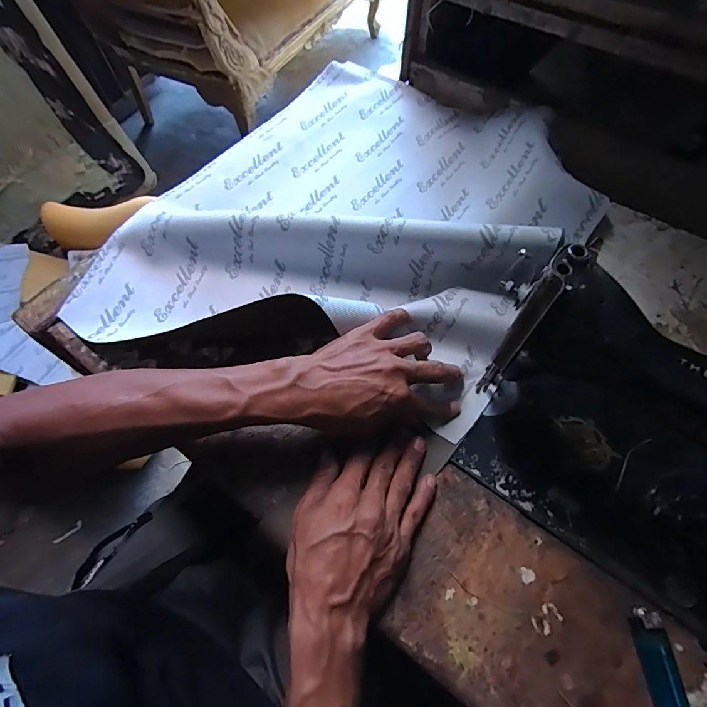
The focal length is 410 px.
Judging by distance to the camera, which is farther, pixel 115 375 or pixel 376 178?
pixel 376 178

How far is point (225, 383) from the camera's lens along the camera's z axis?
13.18 inches

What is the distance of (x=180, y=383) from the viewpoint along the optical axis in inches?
13.10

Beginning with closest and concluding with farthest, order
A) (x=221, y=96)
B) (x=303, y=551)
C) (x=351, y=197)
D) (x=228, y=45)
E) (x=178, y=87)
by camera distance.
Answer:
(x=303, y=551) < (x=351, y=197) < (x=228, y=45) < (x=221, y=96) < (x=178, y=87)

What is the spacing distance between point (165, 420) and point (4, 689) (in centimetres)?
16.6

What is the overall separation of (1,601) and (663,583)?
49.2cm

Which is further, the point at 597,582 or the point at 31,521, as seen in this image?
the point at 31,521

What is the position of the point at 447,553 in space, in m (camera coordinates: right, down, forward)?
(0.082, 0.175, 0.359)

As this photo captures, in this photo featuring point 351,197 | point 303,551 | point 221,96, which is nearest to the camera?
point 303,551

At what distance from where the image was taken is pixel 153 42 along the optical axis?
1501 mm

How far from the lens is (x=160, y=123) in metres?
1.909

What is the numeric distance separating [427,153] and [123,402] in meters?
0.526

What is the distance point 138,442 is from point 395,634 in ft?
0.853

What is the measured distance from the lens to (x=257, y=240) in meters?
0.485

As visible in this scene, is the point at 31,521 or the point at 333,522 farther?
the point at 31,521

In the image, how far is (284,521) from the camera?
14.65 inches

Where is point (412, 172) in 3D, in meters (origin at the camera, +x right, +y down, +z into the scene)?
(0.085, -0.260, 0.588)

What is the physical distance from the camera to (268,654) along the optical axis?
0.458m

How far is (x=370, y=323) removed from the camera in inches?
15.20

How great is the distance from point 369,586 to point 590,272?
27.7cm

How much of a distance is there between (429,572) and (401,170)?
51.3 cm

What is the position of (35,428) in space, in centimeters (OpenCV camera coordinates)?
(-23.4, 5.5, 30.2)

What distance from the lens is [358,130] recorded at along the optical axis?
2.078 ft
